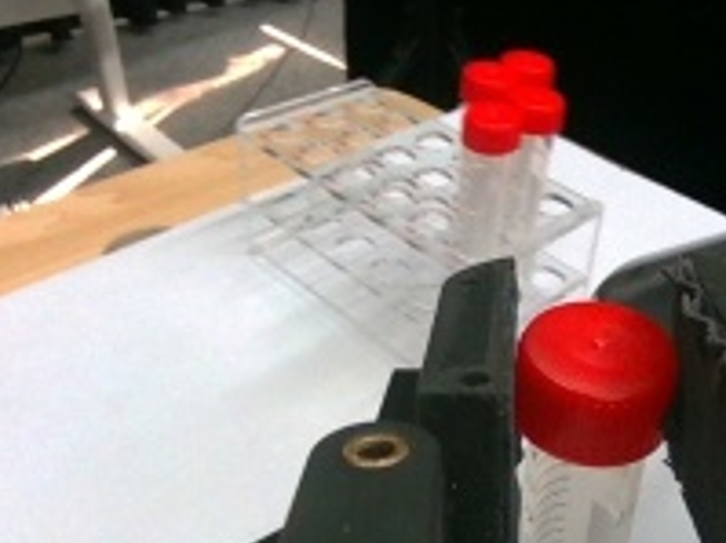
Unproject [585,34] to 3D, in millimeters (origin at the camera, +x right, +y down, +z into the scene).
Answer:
(352, -377, 1226)

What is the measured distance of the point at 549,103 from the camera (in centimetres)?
28.1

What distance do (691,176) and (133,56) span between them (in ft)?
4.972

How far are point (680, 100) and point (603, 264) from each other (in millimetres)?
785

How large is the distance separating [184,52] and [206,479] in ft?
6.552

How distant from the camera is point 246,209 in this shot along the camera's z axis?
1.494ft

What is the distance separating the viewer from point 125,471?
12.35 inches

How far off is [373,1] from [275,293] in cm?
121.2

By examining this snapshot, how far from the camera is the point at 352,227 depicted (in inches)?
17.10

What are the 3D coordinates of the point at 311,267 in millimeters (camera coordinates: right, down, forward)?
(-23, -2, 409)

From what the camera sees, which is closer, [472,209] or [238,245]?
[472,209]

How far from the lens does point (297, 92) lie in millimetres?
2005

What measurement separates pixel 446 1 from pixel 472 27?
0.065m

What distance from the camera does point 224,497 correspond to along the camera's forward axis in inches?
11.86

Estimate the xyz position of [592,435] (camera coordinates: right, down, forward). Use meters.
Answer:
(0.025, 0.018, 0.084)

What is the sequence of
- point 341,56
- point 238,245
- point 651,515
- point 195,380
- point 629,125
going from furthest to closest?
point 341,56
point 629,125
point 238,245
point 195,380
point 651,515

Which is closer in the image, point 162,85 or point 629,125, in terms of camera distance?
point 629,125

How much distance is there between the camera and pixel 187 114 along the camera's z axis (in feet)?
6.225

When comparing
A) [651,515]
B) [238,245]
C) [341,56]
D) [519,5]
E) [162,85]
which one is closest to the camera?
[651,515]

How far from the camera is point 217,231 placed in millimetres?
440

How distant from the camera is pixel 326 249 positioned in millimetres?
419

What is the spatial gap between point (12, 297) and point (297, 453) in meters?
0.166

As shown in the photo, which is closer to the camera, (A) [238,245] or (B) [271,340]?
(B) [271,340]
